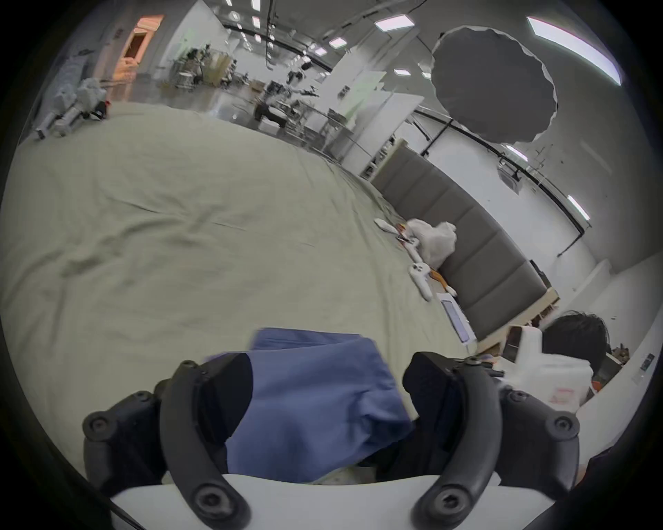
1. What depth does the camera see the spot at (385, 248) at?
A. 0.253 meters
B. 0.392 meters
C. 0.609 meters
C.
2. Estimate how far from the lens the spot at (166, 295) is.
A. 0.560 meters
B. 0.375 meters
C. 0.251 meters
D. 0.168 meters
D.
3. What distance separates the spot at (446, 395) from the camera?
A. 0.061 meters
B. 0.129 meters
A.
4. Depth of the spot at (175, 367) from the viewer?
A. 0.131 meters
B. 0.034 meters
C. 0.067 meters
A.
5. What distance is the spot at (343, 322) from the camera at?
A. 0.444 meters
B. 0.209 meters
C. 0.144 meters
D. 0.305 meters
D.
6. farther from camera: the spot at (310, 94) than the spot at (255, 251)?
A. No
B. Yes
B.
